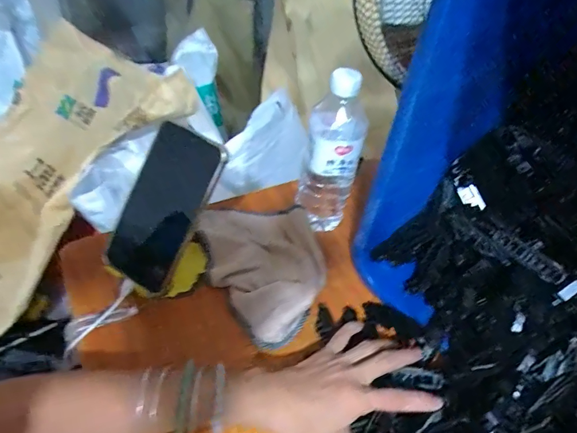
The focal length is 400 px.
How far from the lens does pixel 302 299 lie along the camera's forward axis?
407 millimetres

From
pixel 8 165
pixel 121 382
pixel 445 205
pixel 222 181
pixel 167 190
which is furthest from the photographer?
pixel 8 165

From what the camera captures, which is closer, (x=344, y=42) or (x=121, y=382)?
(x=121, y=382)

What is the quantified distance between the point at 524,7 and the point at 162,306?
1.476ft

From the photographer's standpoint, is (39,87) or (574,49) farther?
(39,87)

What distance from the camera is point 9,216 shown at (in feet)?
2.786

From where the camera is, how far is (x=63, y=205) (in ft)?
2.071

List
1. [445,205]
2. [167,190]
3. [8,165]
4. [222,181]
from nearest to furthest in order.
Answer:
[167,190] < [445,205] < [222,181] < [8,165]

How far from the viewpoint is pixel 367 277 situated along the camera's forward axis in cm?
46.1

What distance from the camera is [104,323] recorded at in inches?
16.32

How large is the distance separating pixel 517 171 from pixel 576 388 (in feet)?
0.745

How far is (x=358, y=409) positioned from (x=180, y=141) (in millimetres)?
284

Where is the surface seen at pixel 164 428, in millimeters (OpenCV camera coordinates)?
(-103, 175, 329)

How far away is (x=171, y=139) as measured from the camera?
374 millimetres

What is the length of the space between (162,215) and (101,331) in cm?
13.6

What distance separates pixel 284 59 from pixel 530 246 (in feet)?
2.778

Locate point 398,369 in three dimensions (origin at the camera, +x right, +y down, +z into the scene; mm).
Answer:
(102, 142, 369)

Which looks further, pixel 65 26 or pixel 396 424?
pixel 65 26

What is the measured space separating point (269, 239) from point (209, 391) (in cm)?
20.1

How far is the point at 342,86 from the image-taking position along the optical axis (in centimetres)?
42.0

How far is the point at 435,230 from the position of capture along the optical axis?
0.470 metres

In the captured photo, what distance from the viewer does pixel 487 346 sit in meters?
0.400

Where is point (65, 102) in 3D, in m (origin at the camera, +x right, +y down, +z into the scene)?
(-0.496, -0.253, 0.883)
